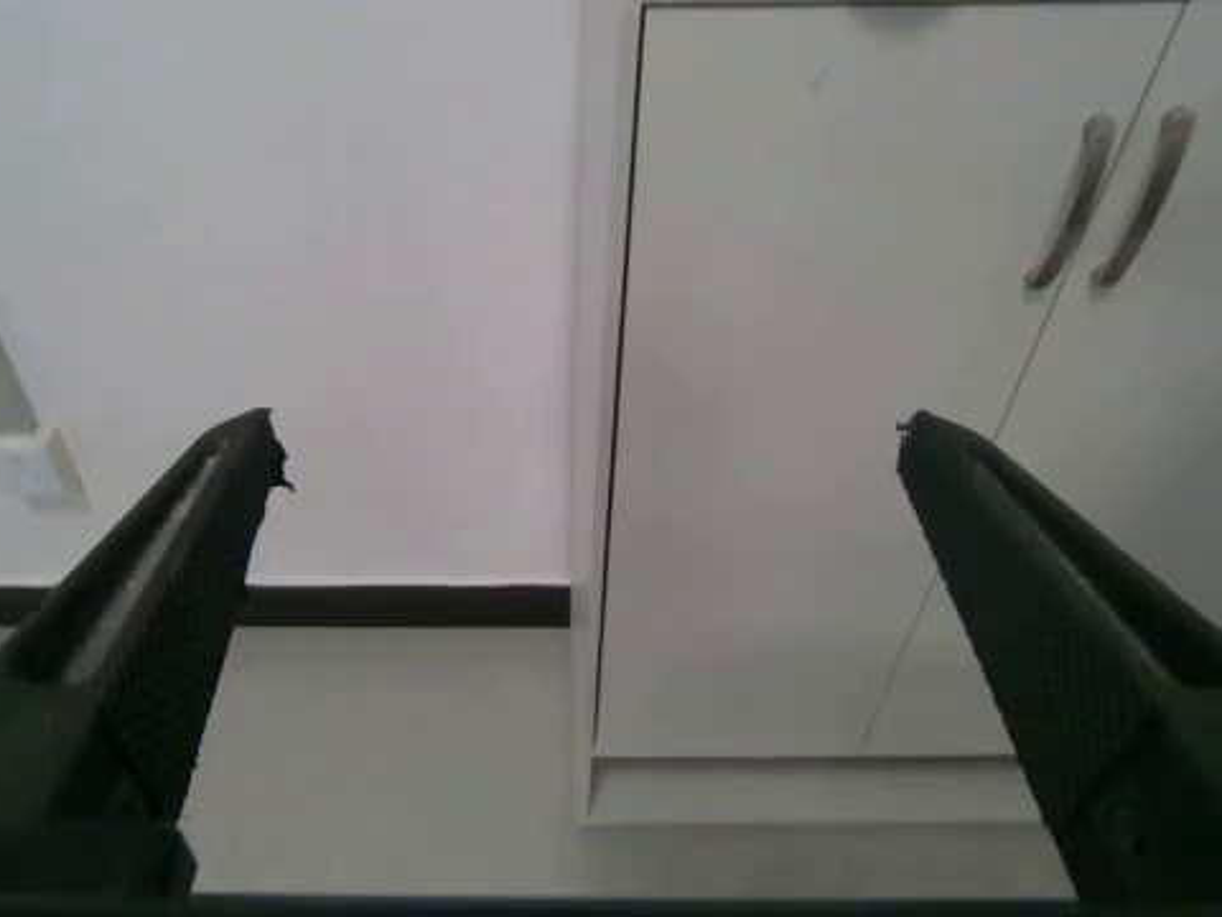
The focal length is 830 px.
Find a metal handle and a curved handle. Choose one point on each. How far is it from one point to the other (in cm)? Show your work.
Metal handle: at (1177, 123), depth ≈ 37.0 cm
Curved handle: at (1098, 128), depth ≈ 37.2 cm
Gap across the image ≈ 3.5 cm
Depth gap = 37.2 − 37.0 = 0.2 cm
Distance = √(gap across the image² + depth gap²) = √(3.5² + 0.2²) = 3.5 cm
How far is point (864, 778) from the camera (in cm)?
81.3
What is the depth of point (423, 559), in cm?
89.4
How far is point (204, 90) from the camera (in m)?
0.604
